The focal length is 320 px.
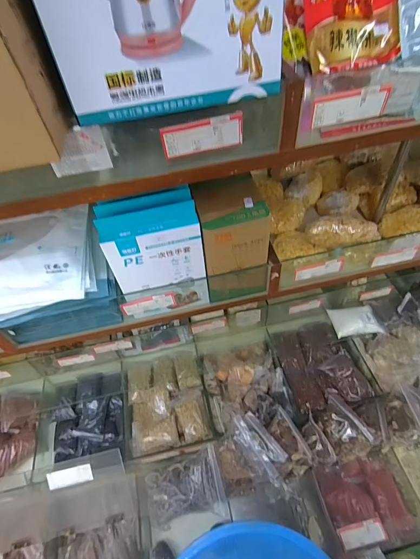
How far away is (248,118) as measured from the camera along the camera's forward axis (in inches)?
14.25

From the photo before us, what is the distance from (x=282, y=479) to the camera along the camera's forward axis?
28.66 inches

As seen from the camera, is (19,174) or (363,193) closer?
(19,174)

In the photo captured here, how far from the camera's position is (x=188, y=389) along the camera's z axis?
0.827 meters

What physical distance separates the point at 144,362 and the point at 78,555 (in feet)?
1.413

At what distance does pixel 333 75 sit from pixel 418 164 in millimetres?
418

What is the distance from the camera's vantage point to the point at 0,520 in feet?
2.461

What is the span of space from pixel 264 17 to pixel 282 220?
39.6 centimetres

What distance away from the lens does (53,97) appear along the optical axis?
0.273 metres

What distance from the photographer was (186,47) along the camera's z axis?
0.889ft

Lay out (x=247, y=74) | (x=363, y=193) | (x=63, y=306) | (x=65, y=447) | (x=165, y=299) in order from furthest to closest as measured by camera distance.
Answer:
(x=65, y=447) → (x=363, y=193) → (x=165, y=299) → (x=63, y=306) → (x=247, y=74)

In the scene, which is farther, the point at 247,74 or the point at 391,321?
the point at 391,321

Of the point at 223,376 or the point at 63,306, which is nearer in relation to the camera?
the point at 63,306

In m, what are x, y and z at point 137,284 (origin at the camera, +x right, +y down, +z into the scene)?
(-0.117, 0.007, 0.522)

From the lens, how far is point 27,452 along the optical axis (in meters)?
0.787

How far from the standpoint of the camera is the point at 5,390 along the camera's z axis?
838 mm

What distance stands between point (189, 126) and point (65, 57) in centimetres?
13.2

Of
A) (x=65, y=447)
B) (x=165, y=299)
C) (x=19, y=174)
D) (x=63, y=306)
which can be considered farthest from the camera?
(x=65, y=447)

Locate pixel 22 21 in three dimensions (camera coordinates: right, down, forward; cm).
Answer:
(-13.7, -18.8, 23.5)

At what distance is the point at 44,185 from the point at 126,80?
0.199m

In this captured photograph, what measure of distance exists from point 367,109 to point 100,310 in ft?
1.584

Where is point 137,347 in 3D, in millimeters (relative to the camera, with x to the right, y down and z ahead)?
(-191, 179, 850)

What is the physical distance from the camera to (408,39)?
0.424m
